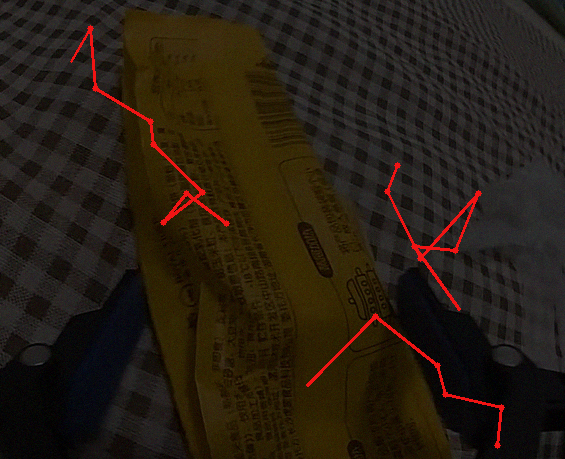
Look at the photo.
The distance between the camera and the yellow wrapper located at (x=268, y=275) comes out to 10.0 centimetres.
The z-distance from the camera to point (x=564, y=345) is 16.3 centimetres.
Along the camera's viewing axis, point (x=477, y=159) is 20.7 centimetres out.
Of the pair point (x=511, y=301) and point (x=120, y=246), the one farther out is point (x=511, y=301).
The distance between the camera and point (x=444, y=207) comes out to 17.4 centimetres.
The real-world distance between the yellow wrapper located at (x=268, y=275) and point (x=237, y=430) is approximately 3.9 centimetres.
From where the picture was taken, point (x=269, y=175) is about 11.4 centimetres away.
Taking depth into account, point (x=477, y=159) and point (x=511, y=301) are 8.6 centimetres apart.
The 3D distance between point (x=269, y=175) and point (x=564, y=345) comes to 17.7 centimetres.
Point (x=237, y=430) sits 8.1 centimetres from the camera.
